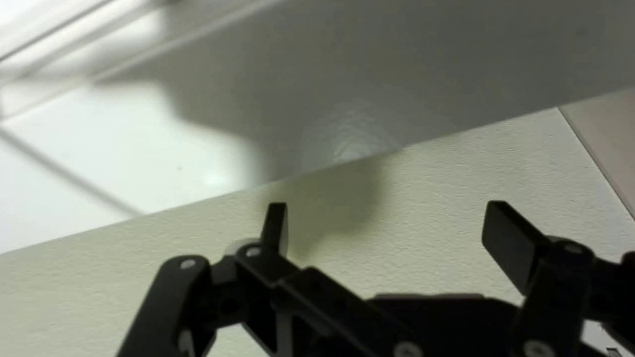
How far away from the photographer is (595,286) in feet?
0.363

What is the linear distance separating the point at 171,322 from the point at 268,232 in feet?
0.161

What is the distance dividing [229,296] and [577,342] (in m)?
0.089

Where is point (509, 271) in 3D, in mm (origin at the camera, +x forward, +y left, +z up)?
(139, -73, -35)

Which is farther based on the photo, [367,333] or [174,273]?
[174,273]

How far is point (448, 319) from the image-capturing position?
88mm

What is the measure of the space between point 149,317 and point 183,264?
21 millimetres

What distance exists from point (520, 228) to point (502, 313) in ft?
0.175

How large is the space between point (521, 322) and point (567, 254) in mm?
52

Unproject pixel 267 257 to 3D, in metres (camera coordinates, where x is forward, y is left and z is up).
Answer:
(0.112, 0.015, -0.024)

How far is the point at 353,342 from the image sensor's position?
0.073 m

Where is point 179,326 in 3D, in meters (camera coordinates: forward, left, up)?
(0.084, 0.032, -0.034)

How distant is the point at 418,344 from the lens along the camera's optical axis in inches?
2.79

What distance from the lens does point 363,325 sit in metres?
0.076

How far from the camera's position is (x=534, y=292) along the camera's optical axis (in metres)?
0.089

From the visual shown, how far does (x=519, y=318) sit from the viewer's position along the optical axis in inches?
3.06

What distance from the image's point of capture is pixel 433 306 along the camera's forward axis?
94mm

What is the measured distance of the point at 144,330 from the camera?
0.271 ft
